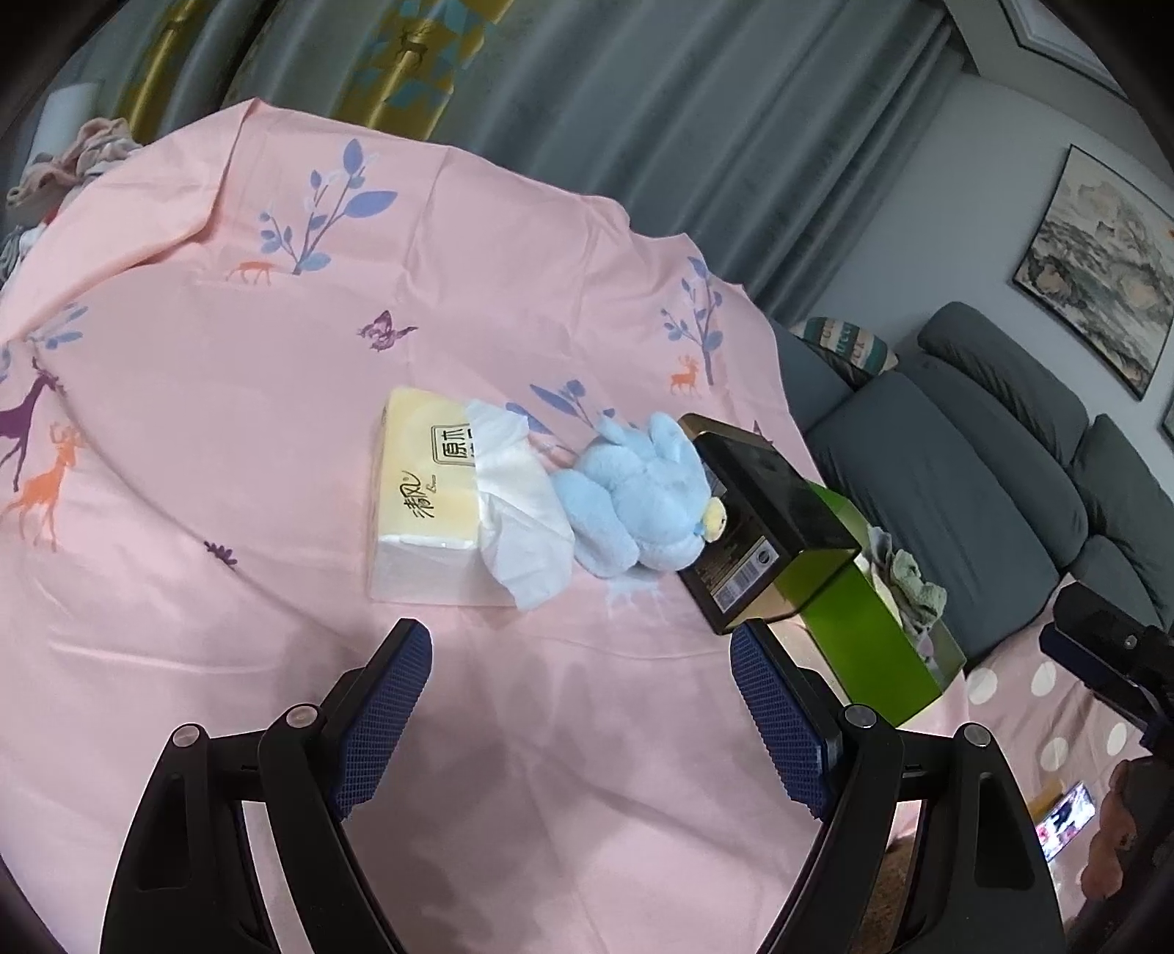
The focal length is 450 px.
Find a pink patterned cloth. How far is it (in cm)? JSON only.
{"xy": [580, 787], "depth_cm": 17.4}
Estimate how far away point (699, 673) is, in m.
0.268
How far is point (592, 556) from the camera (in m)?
0.289
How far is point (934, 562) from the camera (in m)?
0.691
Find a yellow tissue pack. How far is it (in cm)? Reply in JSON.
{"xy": [425, 521], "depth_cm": 18.8}
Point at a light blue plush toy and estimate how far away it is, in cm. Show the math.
Location: (637, 501)
Opposite edges: (615, 421), (661, 571)
Apparent size = √((661 - 615)² + (571 - 421)²) = 157 px
Physical size ≈ 9.9 cm
Depth = focal length · physical size / apparent size = 450 · 9.9 / 157 = 28.4 cm
